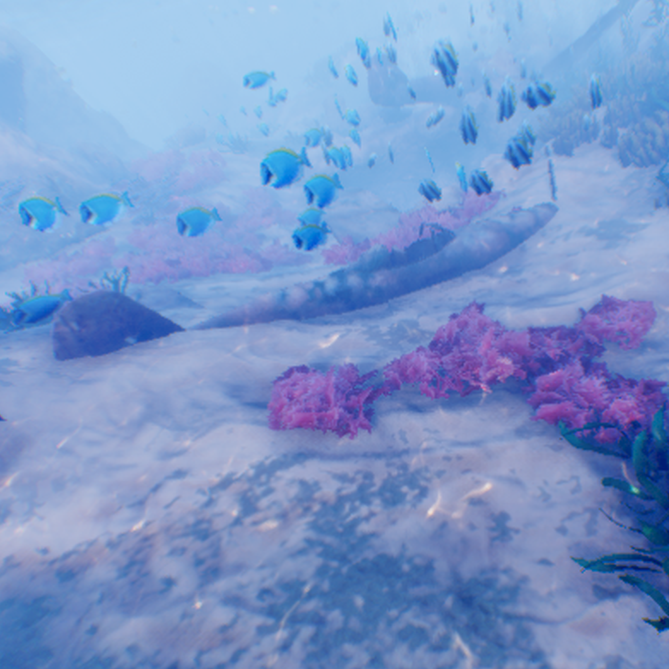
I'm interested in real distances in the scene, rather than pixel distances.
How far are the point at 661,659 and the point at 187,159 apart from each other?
28587mm

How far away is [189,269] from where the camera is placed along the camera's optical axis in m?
14.7

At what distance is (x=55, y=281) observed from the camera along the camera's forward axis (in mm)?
16803

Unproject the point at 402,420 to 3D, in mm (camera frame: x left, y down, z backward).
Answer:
(-949, 1167, -7233)

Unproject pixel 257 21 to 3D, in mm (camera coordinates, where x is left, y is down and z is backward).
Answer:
(7587, -32939, -63091)

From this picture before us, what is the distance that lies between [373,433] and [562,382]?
101 inches

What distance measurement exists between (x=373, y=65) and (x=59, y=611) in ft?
73.1

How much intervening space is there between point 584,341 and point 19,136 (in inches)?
841

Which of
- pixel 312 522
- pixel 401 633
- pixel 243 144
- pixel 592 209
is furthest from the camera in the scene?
pixel 243 144

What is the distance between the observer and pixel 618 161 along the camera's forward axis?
1313cm

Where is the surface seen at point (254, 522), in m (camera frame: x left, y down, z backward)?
(0.87, 2.12, -6.11)

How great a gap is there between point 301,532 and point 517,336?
4.06m

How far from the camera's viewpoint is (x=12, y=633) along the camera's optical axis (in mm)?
5717

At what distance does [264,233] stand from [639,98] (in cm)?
1269

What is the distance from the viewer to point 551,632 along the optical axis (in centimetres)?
443

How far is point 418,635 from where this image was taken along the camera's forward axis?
15.6ft

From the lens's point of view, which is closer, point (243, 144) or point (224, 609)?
point (224, 609)

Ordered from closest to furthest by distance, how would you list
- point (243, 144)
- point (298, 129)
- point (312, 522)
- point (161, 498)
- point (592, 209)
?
point (312, 522), point (161, 498), point (592, 209), point (243, 144), point (298, 129)

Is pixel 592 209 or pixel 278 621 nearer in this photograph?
pixel 278 621

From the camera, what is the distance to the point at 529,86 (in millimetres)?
8408

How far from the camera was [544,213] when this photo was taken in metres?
12.3

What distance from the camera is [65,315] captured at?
352 inches

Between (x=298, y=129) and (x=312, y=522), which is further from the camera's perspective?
(x=298, y=129)
